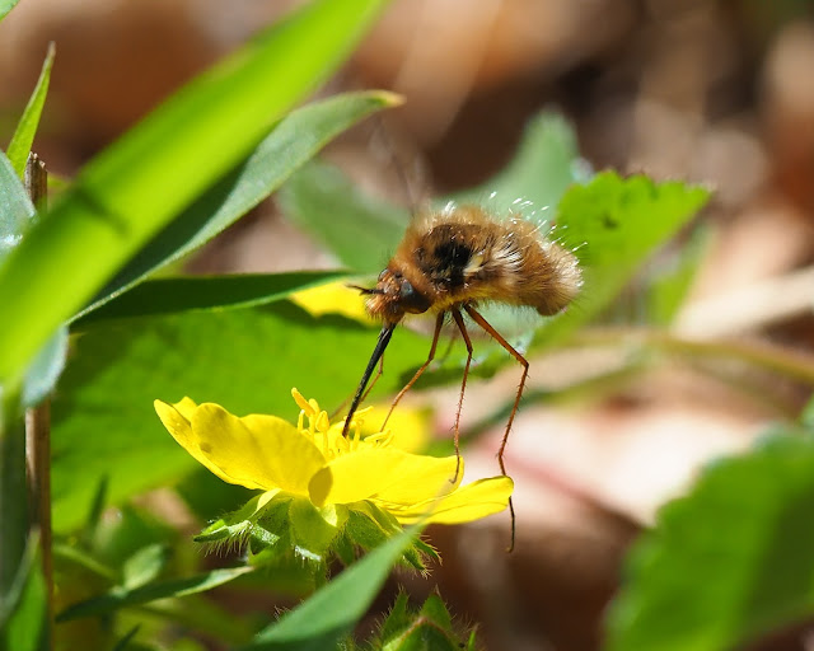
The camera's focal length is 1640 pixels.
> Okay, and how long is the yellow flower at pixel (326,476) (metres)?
0.016 m
